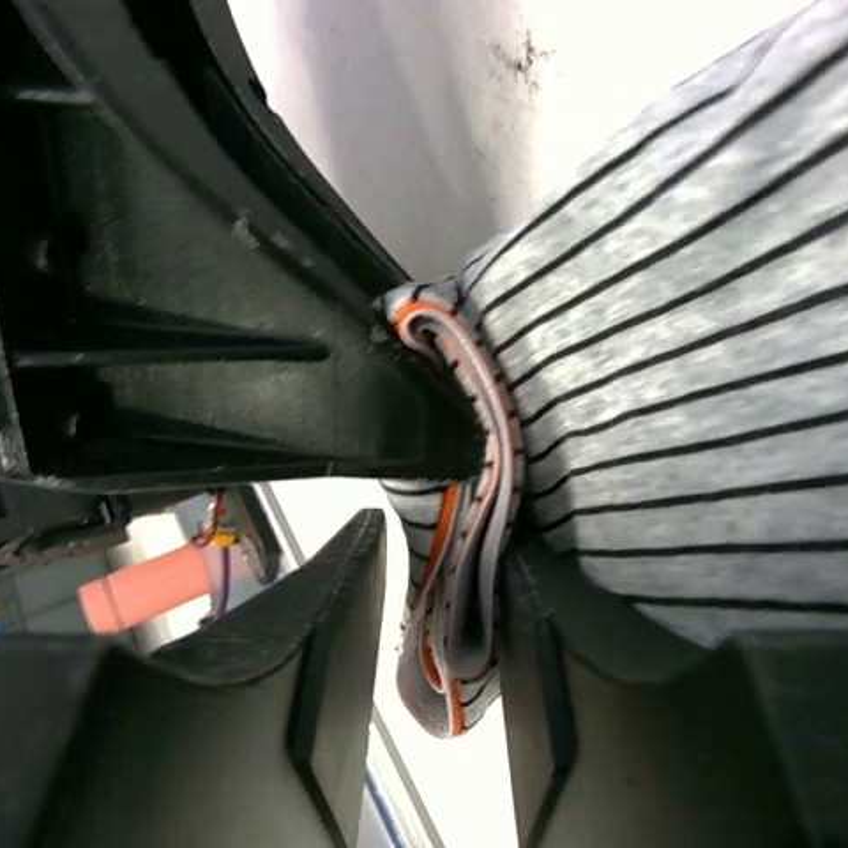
**Please report the left/right offset of the point at x=760, y=317 from the gripper.**
Right: 43 millimeters.

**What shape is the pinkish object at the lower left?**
It looks like a cylinder.

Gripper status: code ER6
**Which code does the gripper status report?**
It reports ER6.

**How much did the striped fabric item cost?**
The photo can't show what it cost, so I can't tell.

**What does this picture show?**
A close-up of grey fabric with black stripes and orange trim, bunched up at a black plastic part, with dark gripper jaws at the bottom and a white surface behind.

